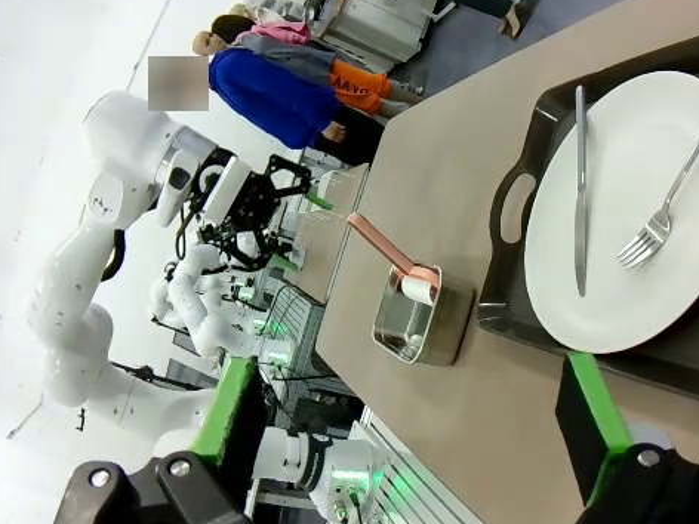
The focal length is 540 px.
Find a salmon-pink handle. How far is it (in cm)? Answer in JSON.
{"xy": [356, 219], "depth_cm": 68.7}
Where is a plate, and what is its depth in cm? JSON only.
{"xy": [646, 126], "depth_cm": 45.3}
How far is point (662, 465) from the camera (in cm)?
9.8
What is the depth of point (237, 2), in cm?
446.2
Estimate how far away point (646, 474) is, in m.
0.096
